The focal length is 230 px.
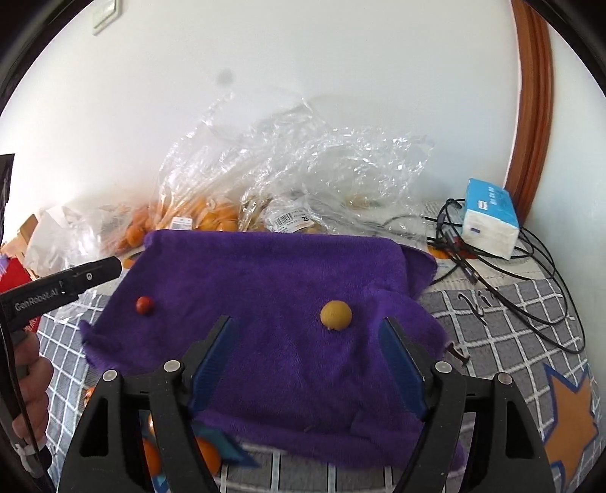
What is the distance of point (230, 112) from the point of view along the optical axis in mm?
307

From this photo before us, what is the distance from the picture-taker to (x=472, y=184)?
0.318 metres

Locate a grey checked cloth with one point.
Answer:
(511, 326)

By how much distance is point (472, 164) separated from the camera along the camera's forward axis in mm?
338

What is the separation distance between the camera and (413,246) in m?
0.276

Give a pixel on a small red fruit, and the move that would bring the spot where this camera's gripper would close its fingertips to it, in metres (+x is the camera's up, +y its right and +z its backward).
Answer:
(145, 304), offset (-0.018, -0.193, -0.095)

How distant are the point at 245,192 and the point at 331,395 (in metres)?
0.299

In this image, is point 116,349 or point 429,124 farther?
point 429,124

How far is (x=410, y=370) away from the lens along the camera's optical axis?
70 mm

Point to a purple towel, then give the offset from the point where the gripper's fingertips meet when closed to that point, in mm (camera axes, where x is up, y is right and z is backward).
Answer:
(273, 303), offset (-11, -36, -109)

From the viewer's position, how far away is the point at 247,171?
13.15 inches

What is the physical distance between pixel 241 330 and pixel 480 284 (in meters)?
0.280

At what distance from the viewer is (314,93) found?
29.2cm

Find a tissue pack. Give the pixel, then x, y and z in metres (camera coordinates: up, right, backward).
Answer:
(491, 220), at (0.051, 0.248, -0.241)

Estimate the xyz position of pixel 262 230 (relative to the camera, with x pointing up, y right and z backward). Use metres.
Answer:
(0.036, -0.057, -0.296)

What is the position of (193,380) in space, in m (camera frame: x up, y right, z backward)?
(-0.040, -0.037, -0.063)

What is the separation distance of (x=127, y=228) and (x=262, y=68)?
0.350 meters

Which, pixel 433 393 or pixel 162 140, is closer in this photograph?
pixel 433 393

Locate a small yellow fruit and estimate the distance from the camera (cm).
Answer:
[336, 315], 20.0 cm

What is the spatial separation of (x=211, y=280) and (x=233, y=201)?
0.139 m

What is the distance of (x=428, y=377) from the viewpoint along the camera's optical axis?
64mm

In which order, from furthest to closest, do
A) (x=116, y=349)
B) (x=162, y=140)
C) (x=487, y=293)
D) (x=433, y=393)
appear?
(x=162, y=140) → (x=487, y=293) → (x=116, y=349) → (x=433, y=393)
